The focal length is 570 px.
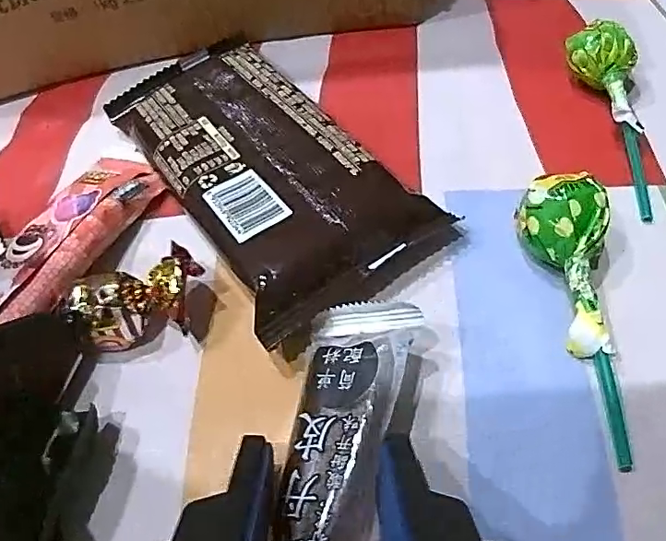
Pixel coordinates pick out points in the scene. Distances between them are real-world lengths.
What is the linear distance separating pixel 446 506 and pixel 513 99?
0.145 metres

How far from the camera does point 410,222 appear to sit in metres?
0.150

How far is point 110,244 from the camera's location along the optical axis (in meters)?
0.168

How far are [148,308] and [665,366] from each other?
0.456 feet

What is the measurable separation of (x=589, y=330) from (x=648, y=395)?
2.4 cm

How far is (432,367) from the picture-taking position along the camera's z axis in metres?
0.139

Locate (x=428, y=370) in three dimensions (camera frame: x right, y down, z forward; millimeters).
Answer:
(24, 25, 138)

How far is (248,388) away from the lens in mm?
143

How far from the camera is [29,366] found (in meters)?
0.130

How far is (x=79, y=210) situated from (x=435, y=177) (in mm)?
112

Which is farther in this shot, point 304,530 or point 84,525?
point 84,525

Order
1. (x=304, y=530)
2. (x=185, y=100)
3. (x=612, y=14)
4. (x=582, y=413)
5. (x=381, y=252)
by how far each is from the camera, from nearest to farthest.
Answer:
(x=304, y=530) → (x=582, y=413) → (x=381, y=252) → (x=185, y=100) → (x=612, y=14)

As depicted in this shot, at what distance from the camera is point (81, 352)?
0.495 ft

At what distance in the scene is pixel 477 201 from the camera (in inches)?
6.47

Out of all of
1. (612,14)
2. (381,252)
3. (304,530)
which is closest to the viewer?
(304,530)

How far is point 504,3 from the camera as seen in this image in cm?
22.1

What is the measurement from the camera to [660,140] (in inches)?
6.63

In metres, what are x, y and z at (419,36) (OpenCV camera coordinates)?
(0.034, -0.094, 0.212)

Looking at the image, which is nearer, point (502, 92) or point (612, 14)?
point (502, 92)

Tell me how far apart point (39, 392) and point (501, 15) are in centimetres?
22.0

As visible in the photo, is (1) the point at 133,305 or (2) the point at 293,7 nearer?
(1) the point at 133,305

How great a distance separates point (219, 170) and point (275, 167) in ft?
0.057

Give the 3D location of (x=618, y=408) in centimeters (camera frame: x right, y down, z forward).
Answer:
(6.9, 3.2, 12.2)
